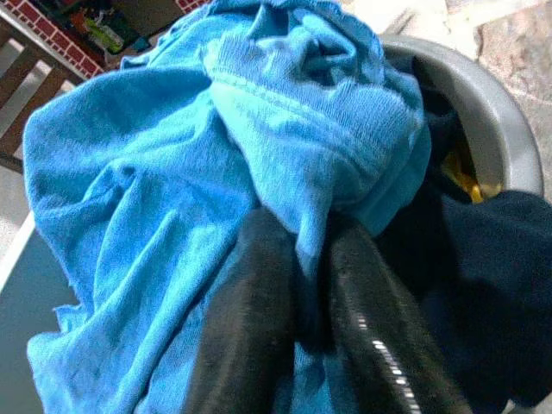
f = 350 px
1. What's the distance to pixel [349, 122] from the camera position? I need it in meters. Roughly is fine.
0.09
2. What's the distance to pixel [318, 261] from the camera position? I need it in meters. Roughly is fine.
0.07
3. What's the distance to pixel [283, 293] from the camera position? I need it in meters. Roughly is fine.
0.06
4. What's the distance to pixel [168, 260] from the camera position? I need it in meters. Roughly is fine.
0.12
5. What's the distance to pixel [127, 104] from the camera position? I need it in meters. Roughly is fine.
0.14
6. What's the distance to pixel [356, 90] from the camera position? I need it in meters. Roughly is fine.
0.10
